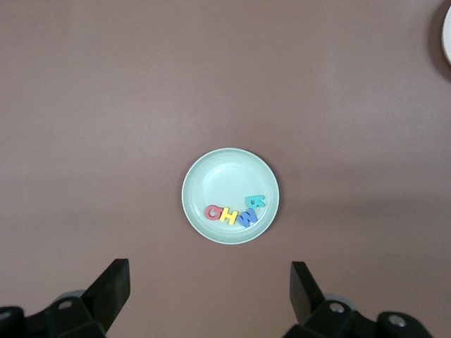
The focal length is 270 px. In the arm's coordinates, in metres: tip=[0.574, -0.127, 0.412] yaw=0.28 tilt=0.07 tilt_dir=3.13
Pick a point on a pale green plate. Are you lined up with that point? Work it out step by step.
Pale green plate: pixel (227, 175)
Spot straight below the gripper: (237, 188)
Gap right in the image ≈ -0.019 m
Gap up in the image ≈ 0.027 m
Image right, in the arm's axes = (cos(yaw), sin(yaw)) = (cos(0.28), sin(0.28)) = (0.961, 0.276)
Image up, in the arm's axes = (-sin(yaw), cos(yaw)) = (-0.276, 0.961)
Move = gap right · image right + gap up · image up = -0.019 · (0.961, 0.276) + 0.027 · (-0.276, 0.961) = (-0.026, 0.021) m
New position = tip + move = (0.574, -0.127) + (-0.026, 0.021) = (0.548, -0.106) m
Length of the move = √((-0.026)² + 0.021²) = 0.033 m
Lined up (within 0.02 m)? 0.033 ≥ 0.02, so no
